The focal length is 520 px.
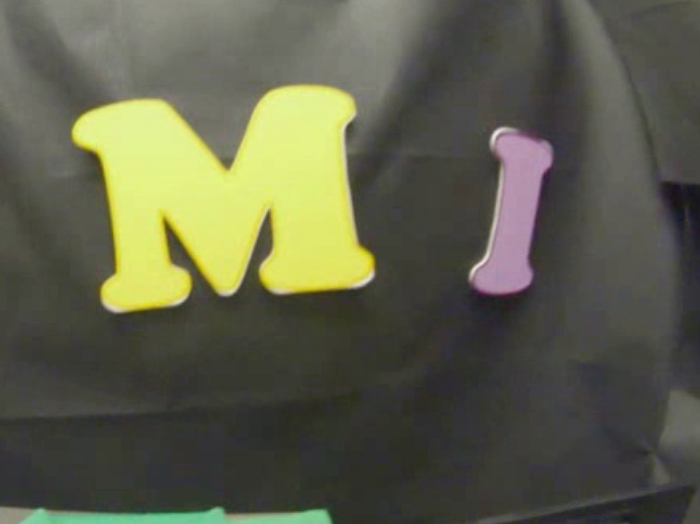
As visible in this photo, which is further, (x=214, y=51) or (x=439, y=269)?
(x=439, y=269)

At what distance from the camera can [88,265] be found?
0.632m

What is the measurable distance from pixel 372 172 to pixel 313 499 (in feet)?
1.937

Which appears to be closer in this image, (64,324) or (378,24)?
(64,324)

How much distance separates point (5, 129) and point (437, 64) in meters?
0.641

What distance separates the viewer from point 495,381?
34.11 inches

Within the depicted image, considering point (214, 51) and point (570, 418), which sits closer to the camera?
point (214, 51)

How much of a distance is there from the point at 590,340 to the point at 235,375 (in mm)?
653

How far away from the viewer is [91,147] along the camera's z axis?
0.621 meters

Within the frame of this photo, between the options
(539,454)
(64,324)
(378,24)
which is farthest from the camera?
(539,454)

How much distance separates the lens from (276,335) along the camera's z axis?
2.368 feet

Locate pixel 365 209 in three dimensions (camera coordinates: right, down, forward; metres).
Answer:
(0.026, -0.086, 0.749)

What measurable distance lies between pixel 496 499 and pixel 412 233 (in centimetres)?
57.3

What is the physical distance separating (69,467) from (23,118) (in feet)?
1.996

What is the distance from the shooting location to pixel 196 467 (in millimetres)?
704

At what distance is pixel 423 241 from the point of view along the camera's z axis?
784 mm

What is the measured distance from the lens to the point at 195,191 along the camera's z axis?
2.168 feet

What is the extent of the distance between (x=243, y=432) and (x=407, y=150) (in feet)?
1.772

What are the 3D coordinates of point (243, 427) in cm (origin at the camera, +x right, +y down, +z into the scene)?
(-15.2, 28.0, 72.3)

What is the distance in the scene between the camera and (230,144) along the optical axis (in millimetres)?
676

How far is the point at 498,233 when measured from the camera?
32.70 inches

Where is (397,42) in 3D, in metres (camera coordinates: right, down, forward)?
(0.107, -0.395, 0.754)

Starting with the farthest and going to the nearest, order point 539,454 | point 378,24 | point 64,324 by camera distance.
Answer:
point 539,454
point 378,24
point 64,324
